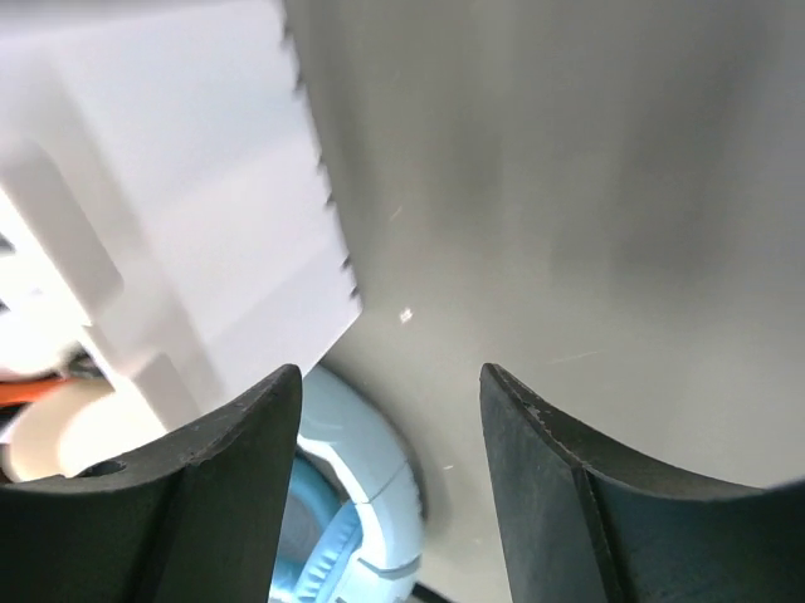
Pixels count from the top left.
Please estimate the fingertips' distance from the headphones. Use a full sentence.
The headphones is located 17.2 centimeters from the end effector's fingertips.
